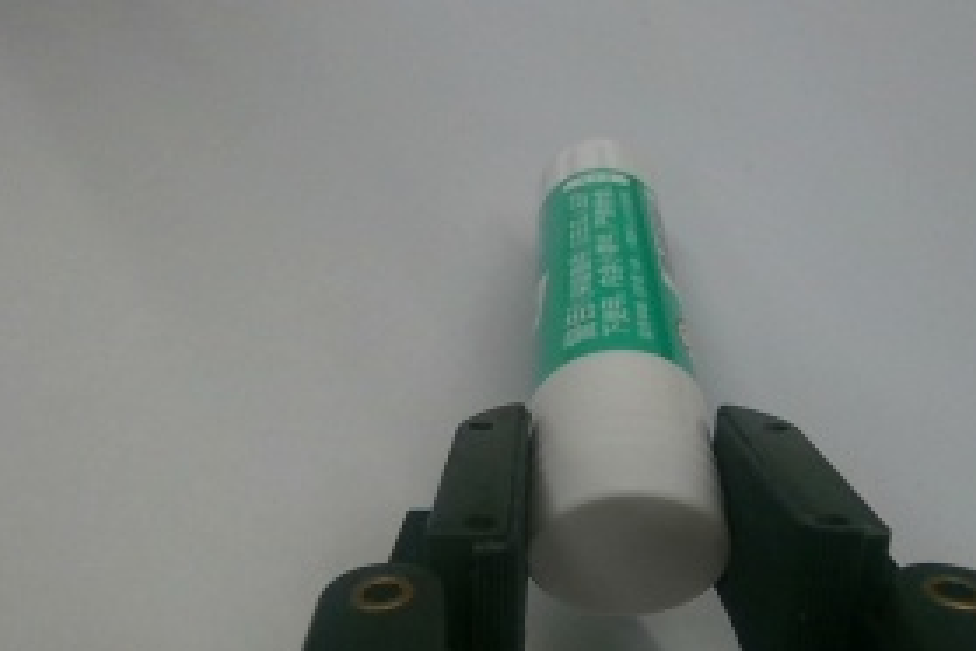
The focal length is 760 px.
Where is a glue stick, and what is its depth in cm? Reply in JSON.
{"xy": [627, 533], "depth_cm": 8.0}
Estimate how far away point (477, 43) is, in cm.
21.0
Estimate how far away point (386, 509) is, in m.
0.132
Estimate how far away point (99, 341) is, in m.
0.149
